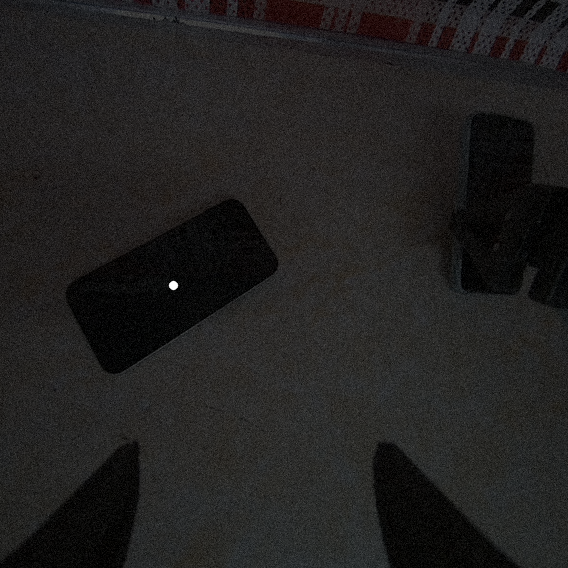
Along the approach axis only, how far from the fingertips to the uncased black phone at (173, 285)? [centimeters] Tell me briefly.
Something like 14.9 centimeters.
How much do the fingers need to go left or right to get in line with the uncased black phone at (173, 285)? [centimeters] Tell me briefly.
Close to 6.0 centimeters left.
